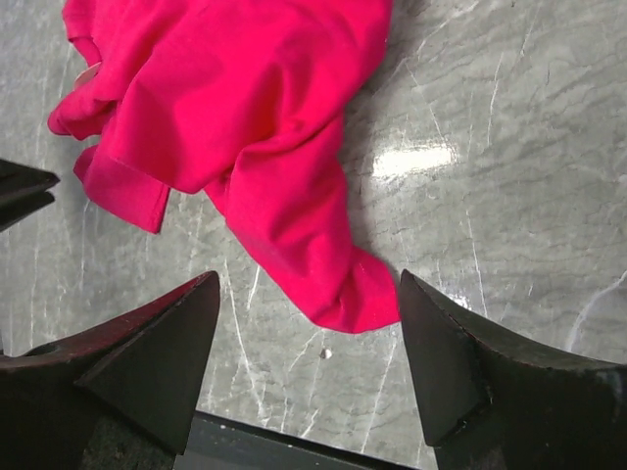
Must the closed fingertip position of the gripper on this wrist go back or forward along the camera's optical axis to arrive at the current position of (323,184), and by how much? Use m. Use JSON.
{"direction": "forward", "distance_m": 0.092}

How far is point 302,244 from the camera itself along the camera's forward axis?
0.248m

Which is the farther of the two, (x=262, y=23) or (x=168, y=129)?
(x=168, y=129)

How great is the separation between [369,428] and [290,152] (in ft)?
0.650

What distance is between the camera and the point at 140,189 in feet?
1.281

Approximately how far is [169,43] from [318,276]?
0.639 ft

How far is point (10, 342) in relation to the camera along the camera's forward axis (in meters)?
0.637

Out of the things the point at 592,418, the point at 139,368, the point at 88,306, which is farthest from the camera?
the point at 88,306

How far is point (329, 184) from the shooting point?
0.244 meters

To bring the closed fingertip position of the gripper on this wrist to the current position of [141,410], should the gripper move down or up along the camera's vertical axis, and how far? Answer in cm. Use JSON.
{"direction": "down", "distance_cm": 2.2}

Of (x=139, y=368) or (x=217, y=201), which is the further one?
(x=217, y=201)

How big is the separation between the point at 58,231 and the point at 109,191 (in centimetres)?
16.4

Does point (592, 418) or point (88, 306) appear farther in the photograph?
point (88, 306)

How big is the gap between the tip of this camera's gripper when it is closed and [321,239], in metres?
0.095

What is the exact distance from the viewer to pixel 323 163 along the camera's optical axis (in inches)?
9.31

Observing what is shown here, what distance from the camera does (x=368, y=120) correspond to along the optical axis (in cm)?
25.3

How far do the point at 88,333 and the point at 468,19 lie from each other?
0.773ft

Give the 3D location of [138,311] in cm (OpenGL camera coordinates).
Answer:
(-4.9, -2.1, -10.2)

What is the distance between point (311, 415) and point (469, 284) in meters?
0.164

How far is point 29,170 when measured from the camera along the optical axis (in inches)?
15.75

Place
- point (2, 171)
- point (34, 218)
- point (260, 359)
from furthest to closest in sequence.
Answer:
point (34, 218) → point (2, 171) → point (260, 359)

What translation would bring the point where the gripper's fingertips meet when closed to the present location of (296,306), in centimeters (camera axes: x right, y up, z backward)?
(-1.3, -3.6, -13.3)

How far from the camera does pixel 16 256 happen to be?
0.596m

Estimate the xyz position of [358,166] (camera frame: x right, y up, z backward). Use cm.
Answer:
(2.4, 4.5, -26.0)

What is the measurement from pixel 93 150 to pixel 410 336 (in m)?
0.430

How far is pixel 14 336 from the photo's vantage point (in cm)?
62.7

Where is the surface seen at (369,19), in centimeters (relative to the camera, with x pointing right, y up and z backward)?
(2.7, 12.0, -21.4)
